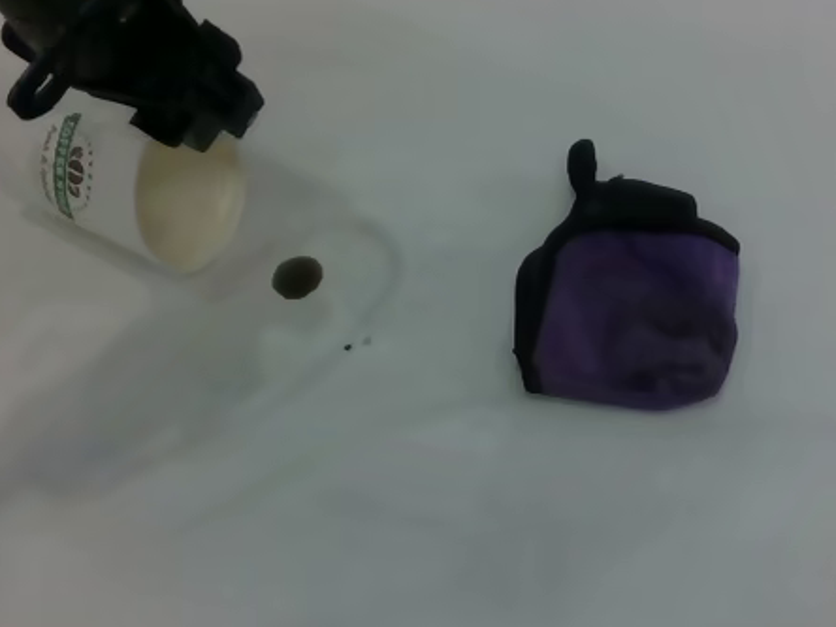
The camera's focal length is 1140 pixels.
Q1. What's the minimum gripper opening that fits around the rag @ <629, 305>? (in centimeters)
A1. Roughly 11.1 centimeters.

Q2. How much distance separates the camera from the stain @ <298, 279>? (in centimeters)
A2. Close to 63.2 centimeters.

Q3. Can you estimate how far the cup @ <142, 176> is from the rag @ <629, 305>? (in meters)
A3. Roughly 0.261 meters in a straight line.

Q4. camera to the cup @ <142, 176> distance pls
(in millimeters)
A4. 599 millimeters or so.

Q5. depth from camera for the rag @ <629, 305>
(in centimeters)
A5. Its depth is about 57.1 centimeters.

